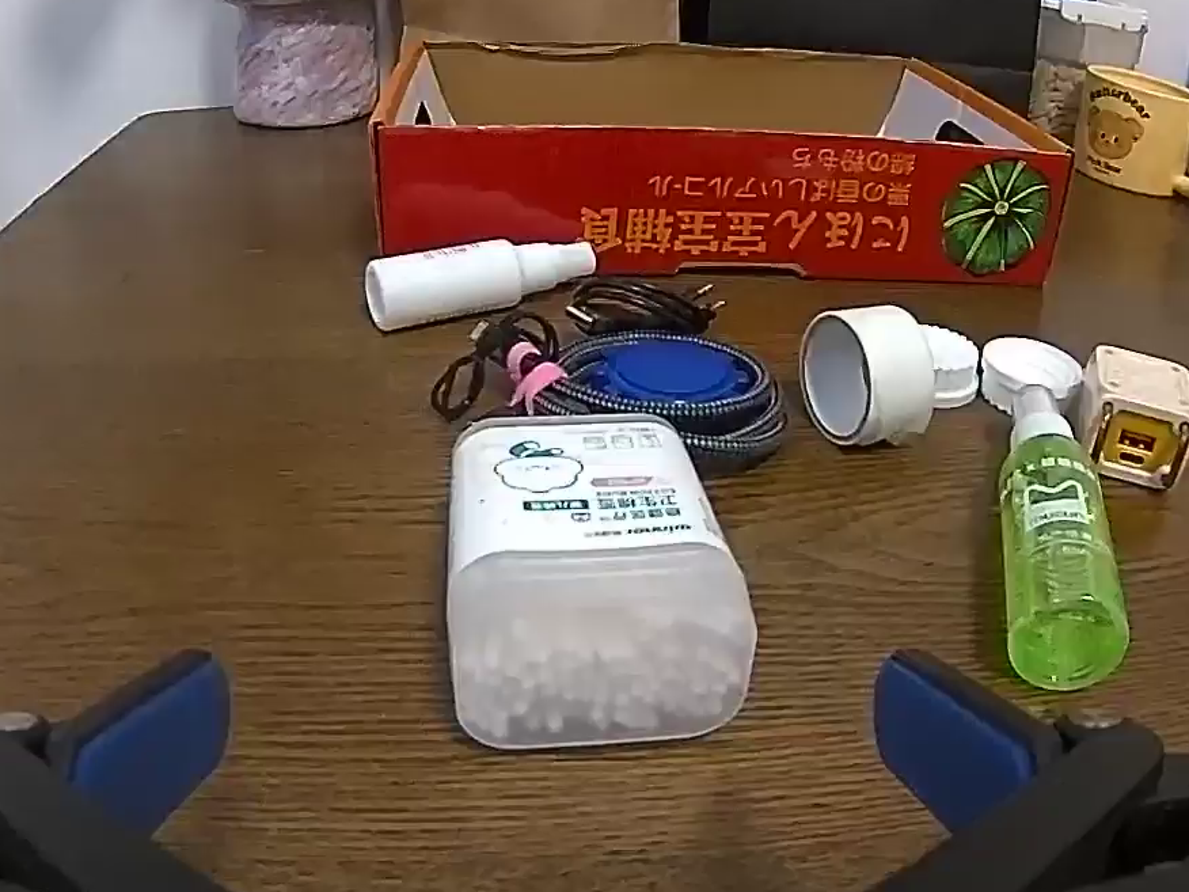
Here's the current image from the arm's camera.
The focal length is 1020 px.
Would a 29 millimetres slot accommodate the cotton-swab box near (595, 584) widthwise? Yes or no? No.
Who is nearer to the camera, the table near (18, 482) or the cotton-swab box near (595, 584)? I'd say the cotton-swab box.
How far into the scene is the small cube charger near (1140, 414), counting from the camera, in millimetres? Roughly 306 millimetres from the viewpoint.
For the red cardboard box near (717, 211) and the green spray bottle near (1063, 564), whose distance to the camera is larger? The red cardboard box, it's more distant.
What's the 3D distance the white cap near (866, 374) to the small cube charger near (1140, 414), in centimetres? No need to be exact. I get 10 centimetres.
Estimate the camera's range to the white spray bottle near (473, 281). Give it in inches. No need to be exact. 16 inches from the camera.
